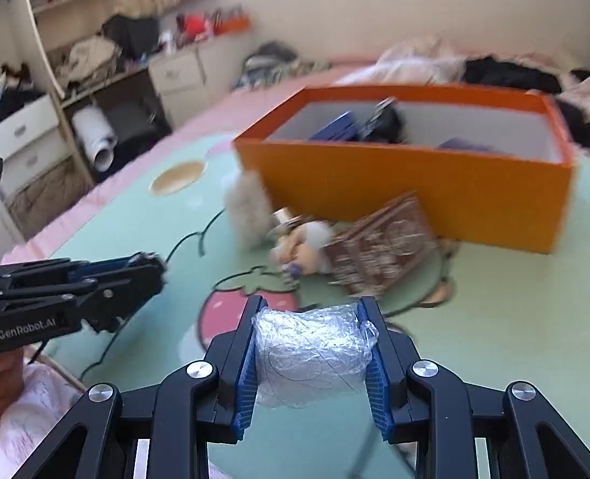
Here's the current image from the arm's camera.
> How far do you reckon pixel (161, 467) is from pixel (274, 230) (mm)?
179
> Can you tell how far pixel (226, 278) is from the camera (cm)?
22.6
